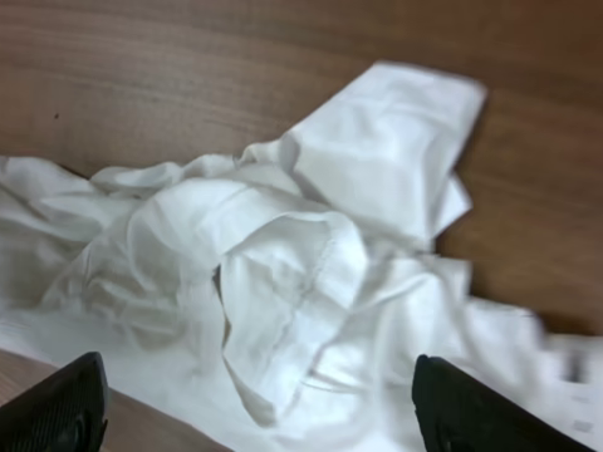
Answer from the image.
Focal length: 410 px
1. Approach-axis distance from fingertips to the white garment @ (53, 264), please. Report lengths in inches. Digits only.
5.3
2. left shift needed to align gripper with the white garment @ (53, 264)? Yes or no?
yes
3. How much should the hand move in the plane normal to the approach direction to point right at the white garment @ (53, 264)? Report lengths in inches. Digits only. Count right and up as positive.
[-5.0, -1.9]
